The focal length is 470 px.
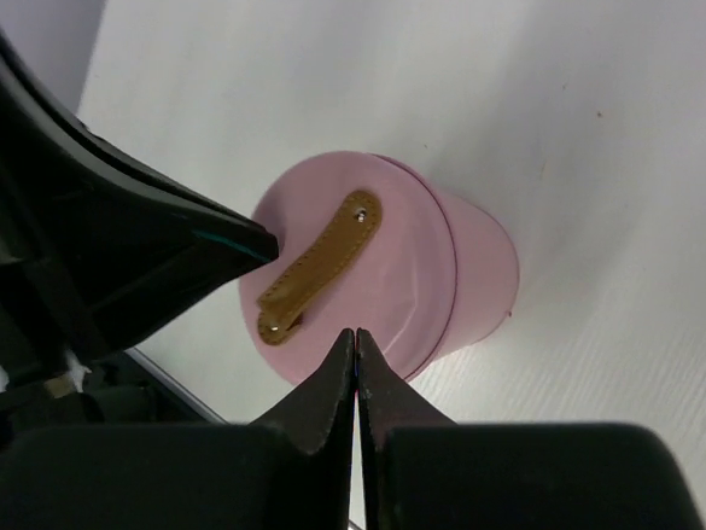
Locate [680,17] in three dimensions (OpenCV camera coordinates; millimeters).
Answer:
(191, -145, 273)

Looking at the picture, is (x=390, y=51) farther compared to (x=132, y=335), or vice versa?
(x=390, y=51)

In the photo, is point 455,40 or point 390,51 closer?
point 455,40

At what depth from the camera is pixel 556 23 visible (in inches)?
12.04

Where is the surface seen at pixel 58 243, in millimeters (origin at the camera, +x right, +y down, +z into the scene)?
(-93, -7, 149)

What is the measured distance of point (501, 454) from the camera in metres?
0.032

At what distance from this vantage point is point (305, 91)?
1.319 feet

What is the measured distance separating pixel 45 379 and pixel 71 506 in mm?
146

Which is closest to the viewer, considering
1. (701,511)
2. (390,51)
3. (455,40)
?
(701,511)

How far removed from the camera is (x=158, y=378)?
483mm

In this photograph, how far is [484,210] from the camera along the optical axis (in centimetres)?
32.6

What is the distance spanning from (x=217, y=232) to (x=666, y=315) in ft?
0.840

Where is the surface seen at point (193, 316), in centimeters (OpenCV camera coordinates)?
(-15.6, 5.1, 46.3)

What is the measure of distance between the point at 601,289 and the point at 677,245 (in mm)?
48

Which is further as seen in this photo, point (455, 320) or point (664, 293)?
point (664, 293)

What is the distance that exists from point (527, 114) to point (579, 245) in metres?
0.094

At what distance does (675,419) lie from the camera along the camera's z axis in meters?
0.268

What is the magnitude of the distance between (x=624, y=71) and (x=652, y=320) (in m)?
0.152

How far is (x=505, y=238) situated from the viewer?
30.5cm

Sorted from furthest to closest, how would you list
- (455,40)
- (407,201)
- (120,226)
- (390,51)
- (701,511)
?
(390,51)
(455,40)
(701,511)
(407,201)
(120,226)

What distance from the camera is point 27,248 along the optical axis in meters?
0.134

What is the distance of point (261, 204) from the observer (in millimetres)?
221

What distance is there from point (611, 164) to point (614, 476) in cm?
30.4
